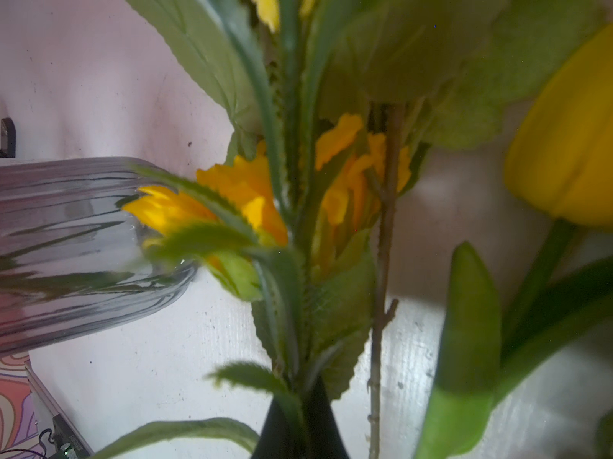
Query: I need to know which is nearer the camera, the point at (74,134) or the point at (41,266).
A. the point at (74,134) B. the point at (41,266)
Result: B
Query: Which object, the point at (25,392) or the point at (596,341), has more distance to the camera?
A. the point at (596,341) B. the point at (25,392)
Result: B
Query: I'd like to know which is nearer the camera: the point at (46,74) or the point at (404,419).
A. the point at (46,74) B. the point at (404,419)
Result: B
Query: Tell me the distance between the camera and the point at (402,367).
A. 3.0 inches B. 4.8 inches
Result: B
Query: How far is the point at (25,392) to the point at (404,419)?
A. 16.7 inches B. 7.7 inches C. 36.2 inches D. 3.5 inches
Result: C
